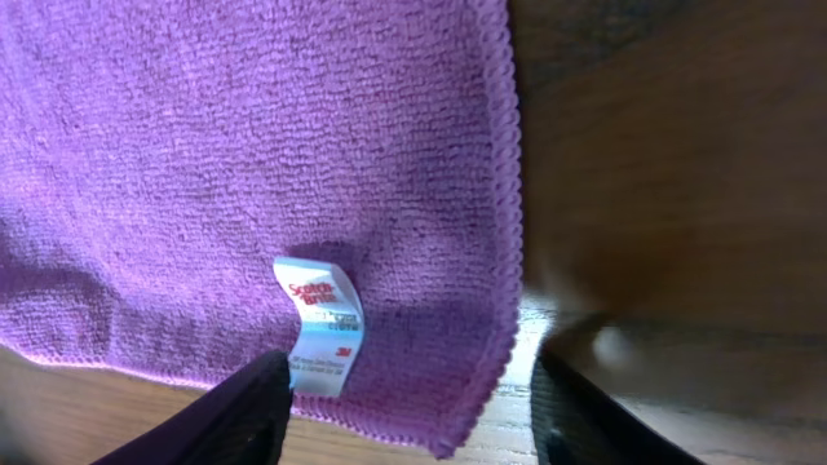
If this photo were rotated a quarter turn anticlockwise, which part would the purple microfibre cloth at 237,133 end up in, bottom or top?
Bottom
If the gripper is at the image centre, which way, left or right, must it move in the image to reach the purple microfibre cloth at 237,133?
Left
